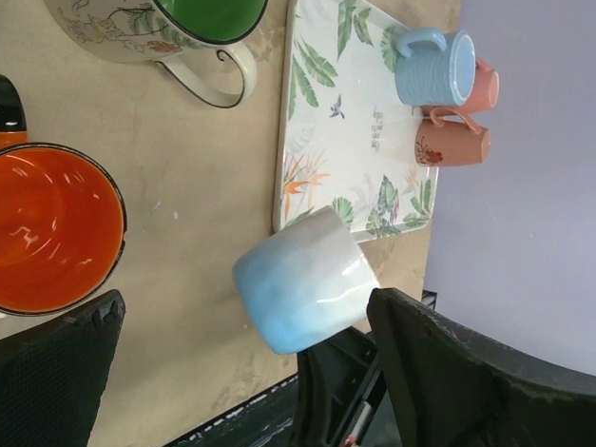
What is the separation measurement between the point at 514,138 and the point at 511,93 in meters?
0.08

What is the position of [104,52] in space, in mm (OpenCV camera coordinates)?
(-134, -117, 274)

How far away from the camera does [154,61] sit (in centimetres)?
31.0

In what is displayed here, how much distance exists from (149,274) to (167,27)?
0.21m

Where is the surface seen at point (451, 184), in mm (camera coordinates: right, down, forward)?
(317, -80, 867)

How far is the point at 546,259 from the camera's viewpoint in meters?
0.78

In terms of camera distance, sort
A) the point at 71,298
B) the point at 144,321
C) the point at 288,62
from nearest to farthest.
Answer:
the point at 71,298 < the point at 144,321 < the point at 288,62

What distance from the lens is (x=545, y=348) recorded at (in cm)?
81.7

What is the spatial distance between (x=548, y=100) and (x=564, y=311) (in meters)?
0.38

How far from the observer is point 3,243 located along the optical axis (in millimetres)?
250

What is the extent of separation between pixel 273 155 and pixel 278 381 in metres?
0.29

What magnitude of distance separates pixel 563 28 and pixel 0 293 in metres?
0.88

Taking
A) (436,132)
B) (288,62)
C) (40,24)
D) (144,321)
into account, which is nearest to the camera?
(40,24)

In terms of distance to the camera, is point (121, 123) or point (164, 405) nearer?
point (121, 123)

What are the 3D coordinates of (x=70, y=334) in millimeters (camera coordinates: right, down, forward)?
(-61, 30, 106)

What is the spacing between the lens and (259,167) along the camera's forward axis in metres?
0.43

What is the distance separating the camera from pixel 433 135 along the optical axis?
693 mm

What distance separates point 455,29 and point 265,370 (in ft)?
2.29

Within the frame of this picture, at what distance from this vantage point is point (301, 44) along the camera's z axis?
0.45 metres

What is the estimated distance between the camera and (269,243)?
28.8 cm

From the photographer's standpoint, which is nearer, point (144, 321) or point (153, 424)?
point (144, 321)

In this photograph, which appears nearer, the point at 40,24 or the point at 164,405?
the point at 40,24

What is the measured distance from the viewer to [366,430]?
301 mm
